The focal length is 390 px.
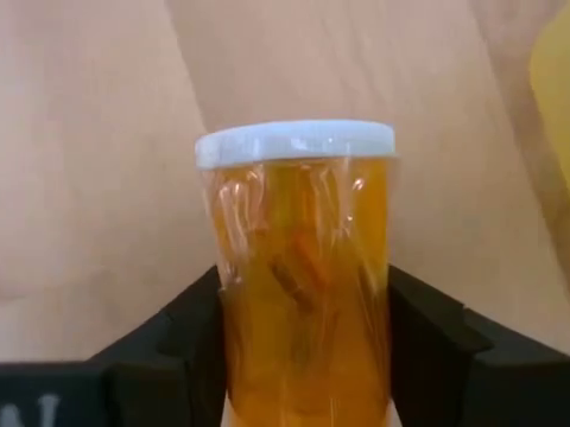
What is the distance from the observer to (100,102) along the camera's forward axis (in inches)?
4.79

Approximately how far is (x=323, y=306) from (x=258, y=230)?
0.02 meters

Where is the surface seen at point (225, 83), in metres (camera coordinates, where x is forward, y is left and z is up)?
(0.122, 0.019, 0.042)

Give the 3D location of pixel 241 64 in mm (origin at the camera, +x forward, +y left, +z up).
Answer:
(122, 14, 48)

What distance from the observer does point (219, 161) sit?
7.3cm

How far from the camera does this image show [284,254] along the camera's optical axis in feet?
0.23

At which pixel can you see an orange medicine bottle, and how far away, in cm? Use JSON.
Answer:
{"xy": [299, 273], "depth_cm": 7.1}

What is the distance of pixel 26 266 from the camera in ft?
0.40

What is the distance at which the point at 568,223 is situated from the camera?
0.12m

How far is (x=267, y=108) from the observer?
12.2 centimetres

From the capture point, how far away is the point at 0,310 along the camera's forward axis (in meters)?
0.12

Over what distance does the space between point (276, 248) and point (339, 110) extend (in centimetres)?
6.8

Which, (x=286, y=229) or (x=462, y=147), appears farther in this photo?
(x=462, y=147)

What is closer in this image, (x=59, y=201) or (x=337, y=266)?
(x=337, y=266)

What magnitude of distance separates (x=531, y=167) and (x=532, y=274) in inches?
1.34

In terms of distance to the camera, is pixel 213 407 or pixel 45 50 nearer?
pixel 213 407

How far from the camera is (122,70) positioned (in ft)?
0.40

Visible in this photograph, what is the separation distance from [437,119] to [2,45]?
142 millimetres
